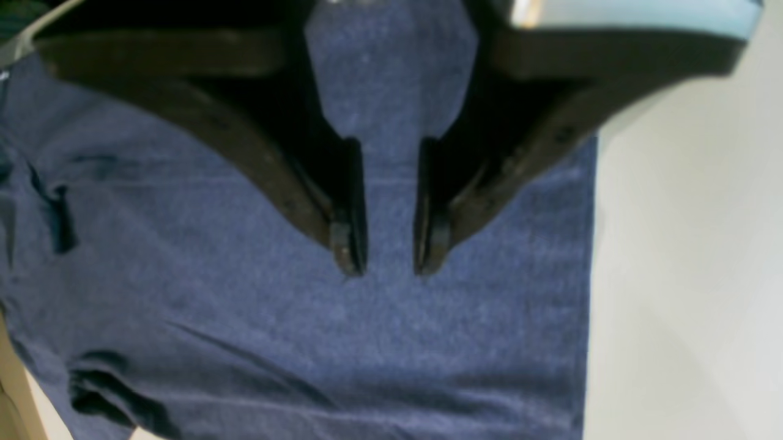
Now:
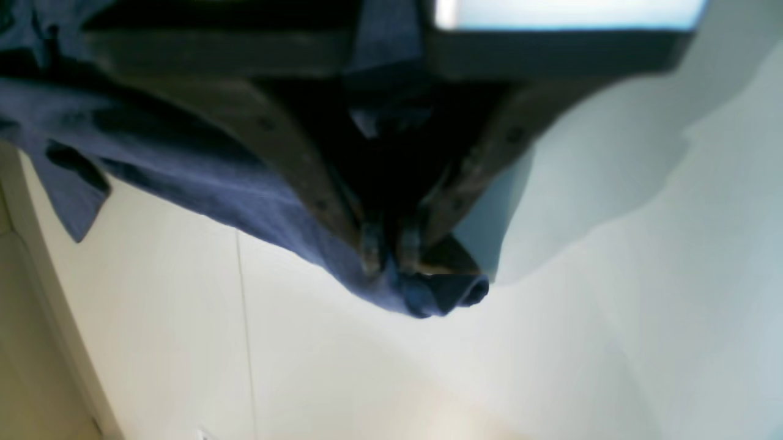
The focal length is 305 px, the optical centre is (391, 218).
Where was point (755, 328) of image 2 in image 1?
out of view
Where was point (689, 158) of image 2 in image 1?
[736, 218]
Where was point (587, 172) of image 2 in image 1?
[651, 244]
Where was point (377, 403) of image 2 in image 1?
out of view
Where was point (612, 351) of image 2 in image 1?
[717, 423]
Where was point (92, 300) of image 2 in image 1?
out of view
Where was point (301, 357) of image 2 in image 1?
out of view
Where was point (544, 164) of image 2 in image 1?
[606, 241]
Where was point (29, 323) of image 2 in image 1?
out of view
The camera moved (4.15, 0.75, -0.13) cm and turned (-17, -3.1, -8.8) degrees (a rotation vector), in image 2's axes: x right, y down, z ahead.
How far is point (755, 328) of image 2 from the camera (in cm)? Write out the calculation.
Same point in image 1: out of view, so can't triangulate
Depth by eye ≈ 14.4 cm
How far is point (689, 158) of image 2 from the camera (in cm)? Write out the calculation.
Same point in image 1: (736, 218)
Lens distortion: too large to triangulate
Depth by eye ≈ 13.4 cm
